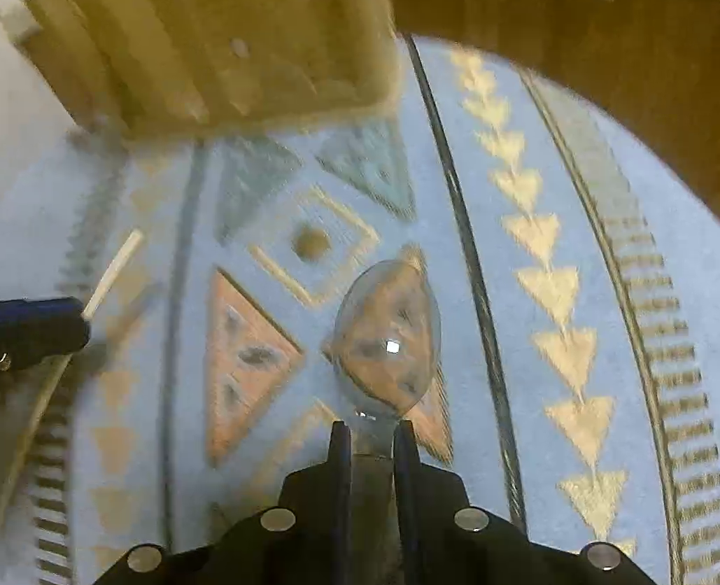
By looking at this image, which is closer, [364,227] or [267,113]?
[364,227]

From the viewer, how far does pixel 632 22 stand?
0.302 m

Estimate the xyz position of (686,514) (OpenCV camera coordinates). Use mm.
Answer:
(123, 80, 111)

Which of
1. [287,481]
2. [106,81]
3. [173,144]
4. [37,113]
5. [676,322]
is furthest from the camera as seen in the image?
[37,113]

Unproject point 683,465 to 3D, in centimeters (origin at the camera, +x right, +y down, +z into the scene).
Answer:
(12.4, 6.3, 12.0)

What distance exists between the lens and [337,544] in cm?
7.4

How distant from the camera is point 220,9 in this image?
0.158 meters

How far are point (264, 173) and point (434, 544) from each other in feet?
0.628

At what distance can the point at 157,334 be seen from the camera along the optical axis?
182mm

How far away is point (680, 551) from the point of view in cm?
10.5

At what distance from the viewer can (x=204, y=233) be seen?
0.668 feet

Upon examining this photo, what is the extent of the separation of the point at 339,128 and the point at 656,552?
0.804ft

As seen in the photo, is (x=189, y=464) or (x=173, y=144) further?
(x=173, y=144)

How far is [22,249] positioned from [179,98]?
0.526ft

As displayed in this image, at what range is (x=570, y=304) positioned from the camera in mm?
157

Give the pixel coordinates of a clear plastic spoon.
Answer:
[390,341]

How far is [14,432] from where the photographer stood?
0.568 ft

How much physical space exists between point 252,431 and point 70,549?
116 millimetres
